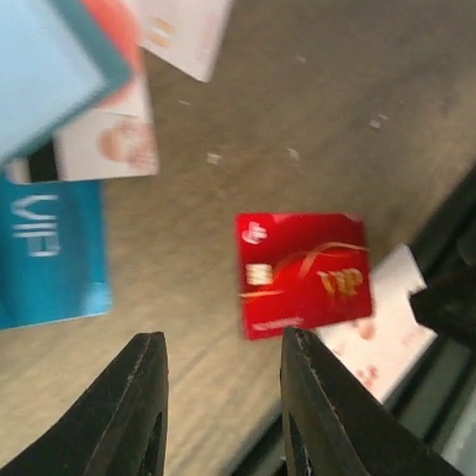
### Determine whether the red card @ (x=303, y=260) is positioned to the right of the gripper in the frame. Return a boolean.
true

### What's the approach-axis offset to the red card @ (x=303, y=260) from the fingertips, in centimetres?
12.0 cm

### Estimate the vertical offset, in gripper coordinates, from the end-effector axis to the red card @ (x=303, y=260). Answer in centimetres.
5.7 cm down

